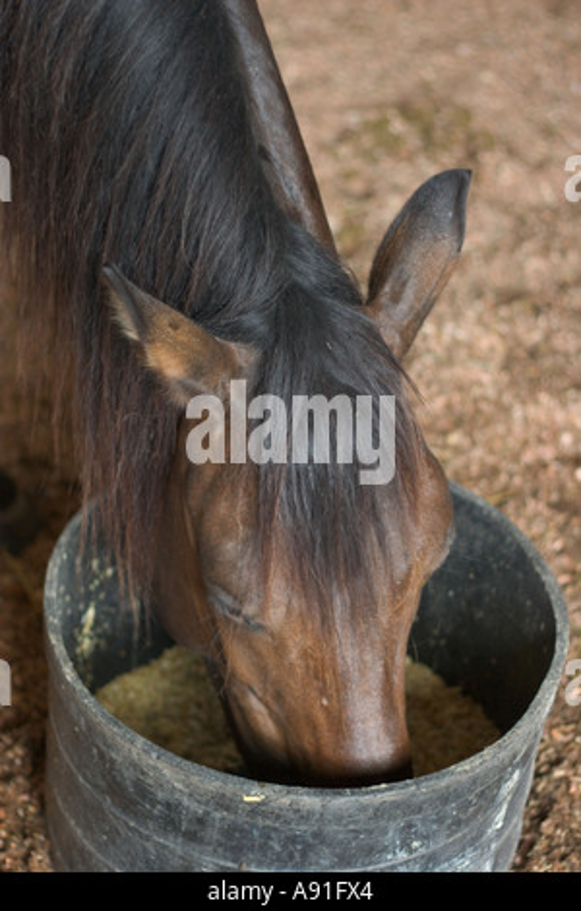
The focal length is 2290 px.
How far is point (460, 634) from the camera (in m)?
1.755
